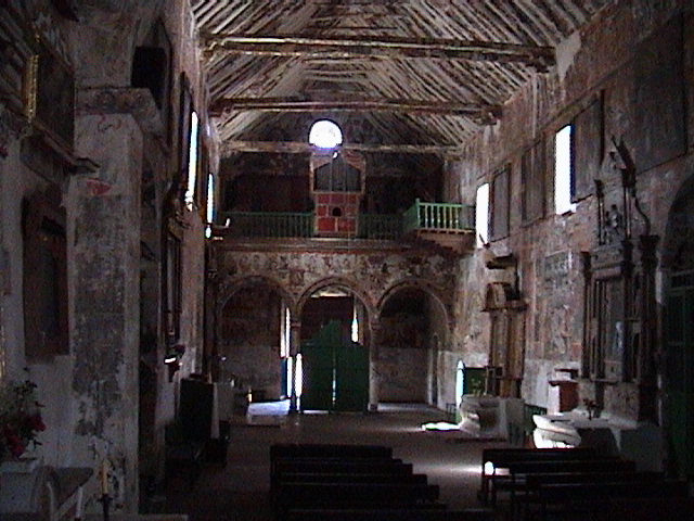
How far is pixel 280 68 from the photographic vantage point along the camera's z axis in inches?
1022

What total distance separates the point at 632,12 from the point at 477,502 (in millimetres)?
8514

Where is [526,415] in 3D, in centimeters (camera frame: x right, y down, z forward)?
(387, 333, 2036)

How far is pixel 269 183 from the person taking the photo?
32656mm

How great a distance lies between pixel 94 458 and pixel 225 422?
8.12m

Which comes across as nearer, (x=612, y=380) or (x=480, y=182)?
(x=612, y=380)

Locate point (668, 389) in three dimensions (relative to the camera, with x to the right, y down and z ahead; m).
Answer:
(4.76, 1.90, 13.98)

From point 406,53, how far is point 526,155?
12.6ft

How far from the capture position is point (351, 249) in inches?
1166

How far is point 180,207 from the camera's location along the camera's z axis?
51.3ft

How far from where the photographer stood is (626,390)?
14969 mm

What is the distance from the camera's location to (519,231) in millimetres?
22453

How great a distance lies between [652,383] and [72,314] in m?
8.92

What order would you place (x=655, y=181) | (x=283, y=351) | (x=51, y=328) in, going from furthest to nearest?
(x=283, y=351) > (x=655, y=181) > (x=51, y=328)

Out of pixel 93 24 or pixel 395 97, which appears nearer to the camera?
pixel 93 24

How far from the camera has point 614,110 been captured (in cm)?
1648

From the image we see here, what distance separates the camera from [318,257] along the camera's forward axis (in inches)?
1171

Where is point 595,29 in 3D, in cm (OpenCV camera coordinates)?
(462, -428, 1755)

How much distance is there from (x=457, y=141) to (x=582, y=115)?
11.1m

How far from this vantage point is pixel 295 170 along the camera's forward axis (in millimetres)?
32594

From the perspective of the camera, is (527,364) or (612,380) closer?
(612,380)

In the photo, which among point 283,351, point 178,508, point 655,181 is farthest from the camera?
point 283,351

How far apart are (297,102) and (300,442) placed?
9.27 metres
